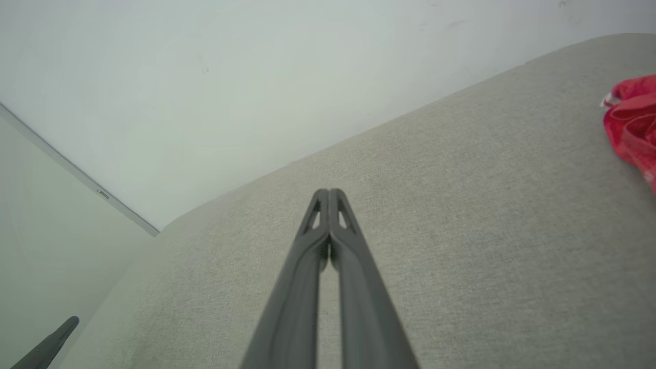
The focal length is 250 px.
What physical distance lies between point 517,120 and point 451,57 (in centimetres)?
31.6

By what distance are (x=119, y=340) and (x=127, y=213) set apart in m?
0.831

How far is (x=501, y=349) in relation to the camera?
15.5cm

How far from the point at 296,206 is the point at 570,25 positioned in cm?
63.0

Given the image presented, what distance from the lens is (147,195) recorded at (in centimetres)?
94.0

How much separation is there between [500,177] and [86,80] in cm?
100.8

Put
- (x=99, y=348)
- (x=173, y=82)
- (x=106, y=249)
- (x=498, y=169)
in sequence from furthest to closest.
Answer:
(x=106, y=249) > (x=173, y=82) > (x=99, y=348) > (x=498, y=169)

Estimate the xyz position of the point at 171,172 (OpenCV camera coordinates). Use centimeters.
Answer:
(-53.1, -3.4, 84.7)

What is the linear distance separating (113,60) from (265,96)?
16.71 inches

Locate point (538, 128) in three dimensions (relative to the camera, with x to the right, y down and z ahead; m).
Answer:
(0.226, -0.058, 0.259)

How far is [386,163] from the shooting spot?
0.349m

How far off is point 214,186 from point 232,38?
1.559 ft

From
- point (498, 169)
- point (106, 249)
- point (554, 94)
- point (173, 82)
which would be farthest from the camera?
point (106, 249)

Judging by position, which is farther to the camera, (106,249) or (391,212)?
(106,249)

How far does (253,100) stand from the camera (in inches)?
25.62

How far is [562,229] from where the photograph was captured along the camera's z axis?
0.181 metres

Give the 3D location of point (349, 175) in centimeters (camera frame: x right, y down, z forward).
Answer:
(3.5, -1.2, 37.6)

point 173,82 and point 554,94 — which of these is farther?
point 173,82

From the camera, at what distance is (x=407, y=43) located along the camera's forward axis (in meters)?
0.525

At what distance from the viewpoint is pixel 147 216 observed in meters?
1.016

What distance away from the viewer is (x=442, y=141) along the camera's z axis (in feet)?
1.056

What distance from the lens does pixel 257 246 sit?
36.1 centimetres

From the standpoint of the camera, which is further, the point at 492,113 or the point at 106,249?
the point at 106,249
